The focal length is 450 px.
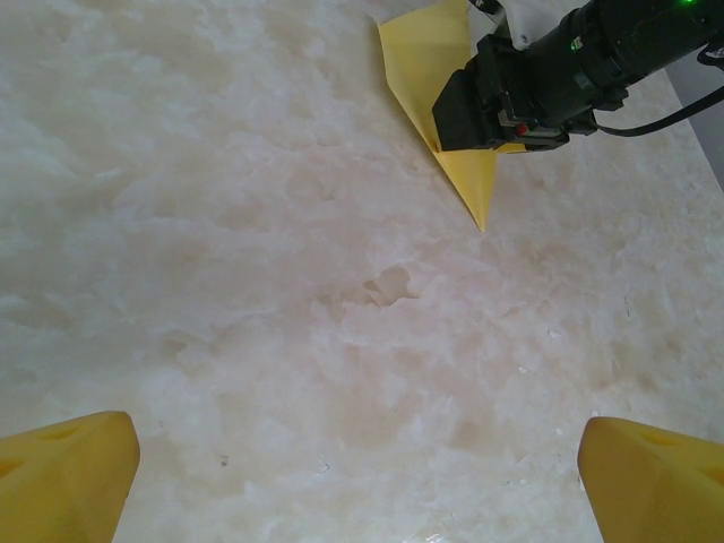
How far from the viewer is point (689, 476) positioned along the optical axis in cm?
6.6

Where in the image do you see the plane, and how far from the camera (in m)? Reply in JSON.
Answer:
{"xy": [424, 58], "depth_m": 0.385}

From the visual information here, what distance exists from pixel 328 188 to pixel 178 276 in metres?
0.124

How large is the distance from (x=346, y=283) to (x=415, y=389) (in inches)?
3.37

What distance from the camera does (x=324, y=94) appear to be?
348 millimetres

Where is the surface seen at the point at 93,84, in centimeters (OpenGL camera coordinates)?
(-15.9, 11.7, -26.9)

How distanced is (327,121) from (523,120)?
142 mm

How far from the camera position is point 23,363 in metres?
0.210

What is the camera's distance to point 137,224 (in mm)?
254

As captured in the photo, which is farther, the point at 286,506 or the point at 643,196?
the point at 643,196

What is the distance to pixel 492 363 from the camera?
1.106ft

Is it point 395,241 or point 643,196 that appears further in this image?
point 643,196

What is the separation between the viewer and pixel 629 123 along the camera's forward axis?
22.05 inches

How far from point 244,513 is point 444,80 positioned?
0.360 m

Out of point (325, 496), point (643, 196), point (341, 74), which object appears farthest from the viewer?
point (643, 196)

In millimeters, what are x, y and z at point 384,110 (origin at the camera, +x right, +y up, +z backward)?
(25, 138, -372)

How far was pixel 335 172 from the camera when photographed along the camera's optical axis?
329 millimetres

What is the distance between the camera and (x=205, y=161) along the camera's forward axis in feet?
0.937
